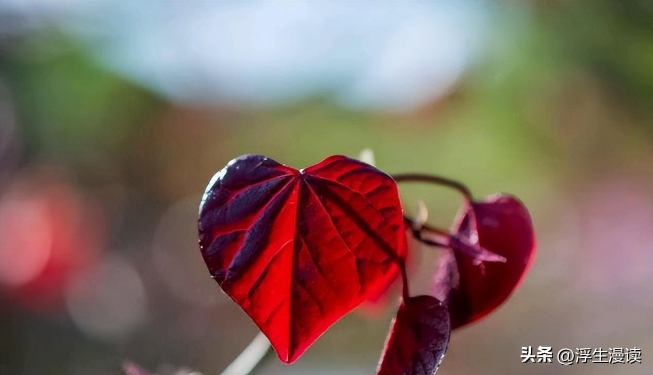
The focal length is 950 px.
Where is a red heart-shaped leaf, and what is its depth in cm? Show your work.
Location: (300, 241)
Opposite edges: (202, 253), (402, 232)
Apparent span = sqrt((402 - 202)**2 + (253 - 232)**2) = 201 px
Actual span ~ 4.7 cm
Distance from the camera = focal length * actual span / apparent span = 950 * 4.7 / 201 = 22.2 cm
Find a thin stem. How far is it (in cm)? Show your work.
Location: (436, 181)
Opposite edges: (392, 174), (471, 191)
Apparent span = sqrt((471 - 392)**2 + (191 - 174)**2) = 81 px
Actual span ~ 2.1 cm
Distance from the camera = focal length * actual span / apparent span = 950 * 2.1 / 81 = 24.6 cm
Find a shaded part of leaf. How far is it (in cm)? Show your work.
Location: (490, 276)
Opposite edges: (459, 326), (513, 197)
Apparent span = sqrt((513 - 459)**2 + (326 - 197)**2) = 140 px
Actual span ~ 3.6 cm
Distance from the camera = focal length * actual span / apparent span = 950 * 3.6 / 140 = 24.4 cm
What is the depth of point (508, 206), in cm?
25.5
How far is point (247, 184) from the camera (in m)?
0.219
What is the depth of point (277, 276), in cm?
21.9
